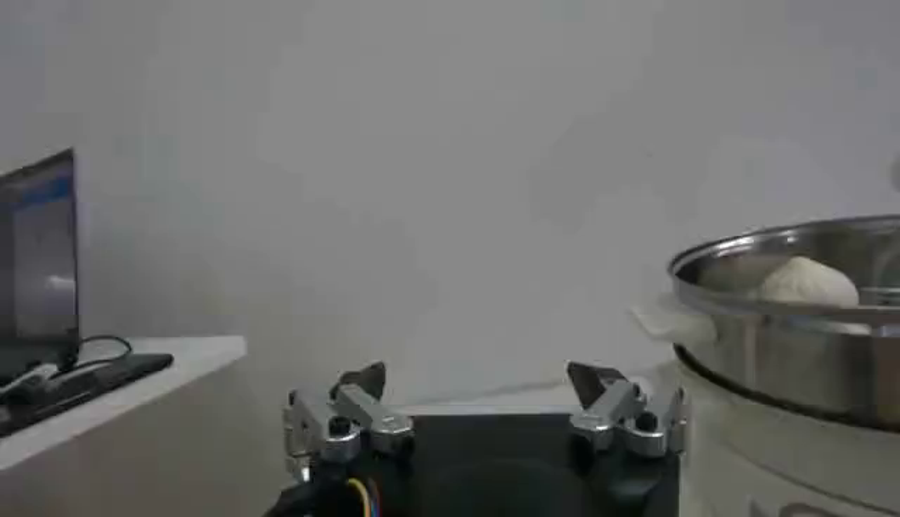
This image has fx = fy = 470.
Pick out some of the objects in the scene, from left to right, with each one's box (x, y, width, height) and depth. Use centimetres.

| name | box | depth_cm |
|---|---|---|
| black laptop | [0, 150, 172, 287] | 65.3 |
| white electric cooker | [661, 216, 239, 301] | 28.8 |
| metal steamer pot | [669, 216, 231, 217] | 26.6 |
| white steamed bun | [757, 257, 102, 51] | 41.2 |

